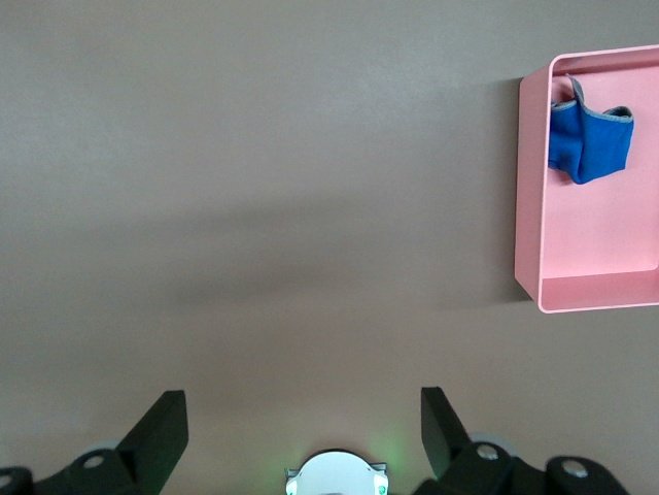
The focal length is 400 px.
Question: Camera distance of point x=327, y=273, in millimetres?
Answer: 634 millimetres

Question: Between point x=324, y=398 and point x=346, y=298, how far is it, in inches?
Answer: 7.5 inches

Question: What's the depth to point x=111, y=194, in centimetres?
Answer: 60.9 centimetres

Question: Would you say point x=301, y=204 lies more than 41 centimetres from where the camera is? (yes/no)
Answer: yes

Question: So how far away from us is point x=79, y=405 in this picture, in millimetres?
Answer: 713 millimetres

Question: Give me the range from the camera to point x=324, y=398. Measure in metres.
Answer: 0.695 metres

